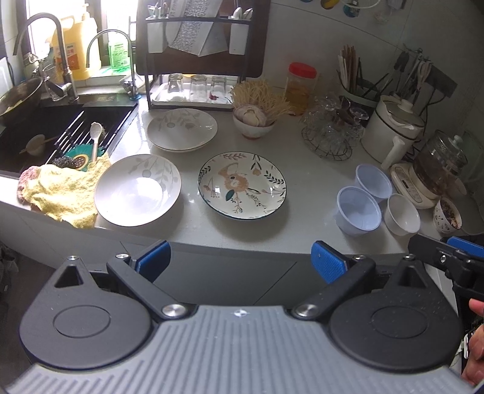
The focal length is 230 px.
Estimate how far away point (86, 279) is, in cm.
6.7
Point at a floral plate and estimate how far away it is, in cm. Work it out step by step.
Location: (242, 185)
Edge pixels: (198, 176), (286, 195)
Apparent size = sqrt((286 - 198)^2 + (195 - 176)^2) = 90 px
Actual size ≈ 18.9 cm
Distance from the camera = focal length * actual size / apparent size = 230 * 18.9 / 90 = 48.3 cm
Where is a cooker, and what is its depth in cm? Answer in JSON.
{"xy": [393, 127], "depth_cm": 54.8}
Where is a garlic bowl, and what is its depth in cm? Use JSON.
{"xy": [252, 122], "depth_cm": 54.2}
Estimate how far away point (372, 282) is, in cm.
8.3
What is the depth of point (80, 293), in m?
0.056
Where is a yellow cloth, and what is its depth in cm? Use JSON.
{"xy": [60, 188], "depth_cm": 41.1}
